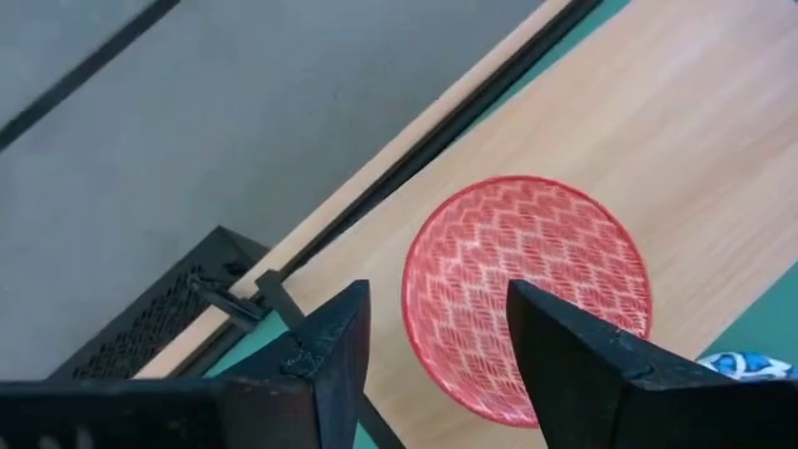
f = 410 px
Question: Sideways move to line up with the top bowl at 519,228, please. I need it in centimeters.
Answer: 4.1 centimeters to the right

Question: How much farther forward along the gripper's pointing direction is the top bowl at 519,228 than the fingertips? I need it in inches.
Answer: 2.8 inches

